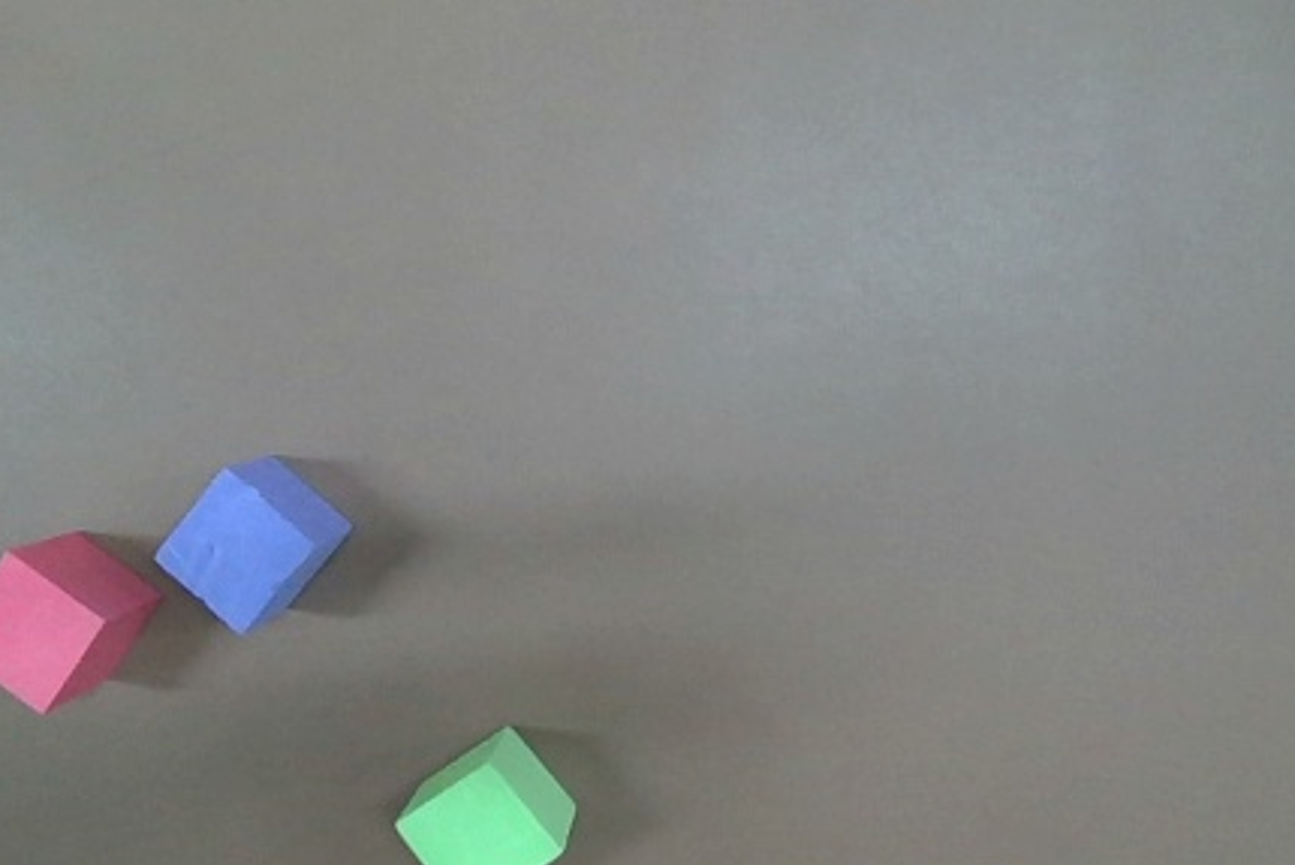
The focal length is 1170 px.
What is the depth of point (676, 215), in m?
0.60
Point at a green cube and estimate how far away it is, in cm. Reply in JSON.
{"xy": [489, 821], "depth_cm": 57.0}
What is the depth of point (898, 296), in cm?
59.7
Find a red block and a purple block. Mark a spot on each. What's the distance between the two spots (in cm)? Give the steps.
Red block: pixel (61, 610), depth: about 56.0 cm
Purple block: pixel (254, 537), depth: about 56.0 cm
Gap in the image plane: about 10.1 cm
Depth gap = 56.0 - 56.0 = 0.0 cm
Distance = sqrt(gap in the image plane^2 + depth gap^2) = sqrt(10.1^2 + 0.0^2) = 10.1 cm
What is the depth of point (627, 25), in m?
0.59
